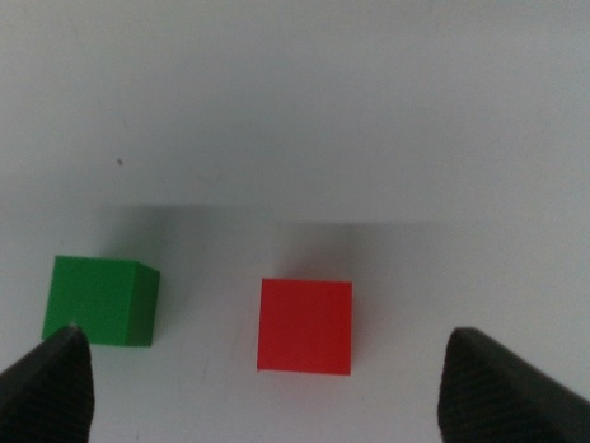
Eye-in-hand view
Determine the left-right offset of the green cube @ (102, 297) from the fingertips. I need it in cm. For the green cube @ (102, 297): 8 centimeters to the left.
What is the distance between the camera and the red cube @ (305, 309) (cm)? Its depth is about 30 centimeters.
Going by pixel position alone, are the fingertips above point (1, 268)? No.
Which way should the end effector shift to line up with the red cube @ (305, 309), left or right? From what I can see, right.
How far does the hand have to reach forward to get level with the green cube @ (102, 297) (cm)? The green cube @ (102, 297): 18 centimeters.
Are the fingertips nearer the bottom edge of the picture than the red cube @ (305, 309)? Yes.
